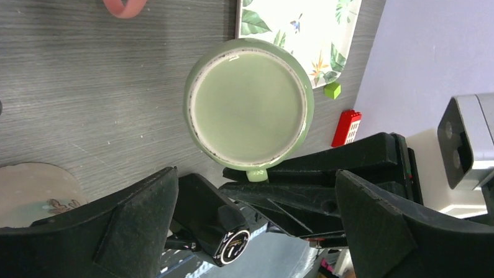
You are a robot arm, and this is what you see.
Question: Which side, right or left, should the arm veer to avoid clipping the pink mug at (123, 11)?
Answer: right

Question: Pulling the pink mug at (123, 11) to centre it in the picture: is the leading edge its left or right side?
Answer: right

